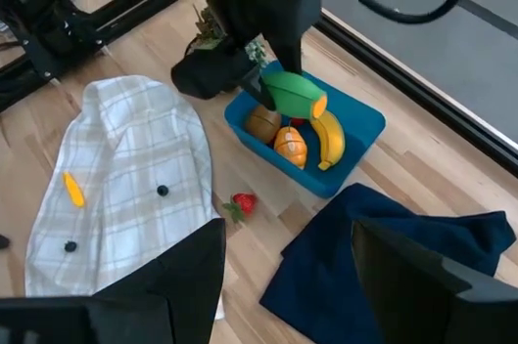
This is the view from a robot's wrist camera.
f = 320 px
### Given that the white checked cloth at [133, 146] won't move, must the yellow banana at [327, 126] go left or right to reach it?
left

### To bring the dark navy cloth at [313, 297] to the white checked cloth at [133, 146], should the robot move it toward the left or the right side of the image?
left

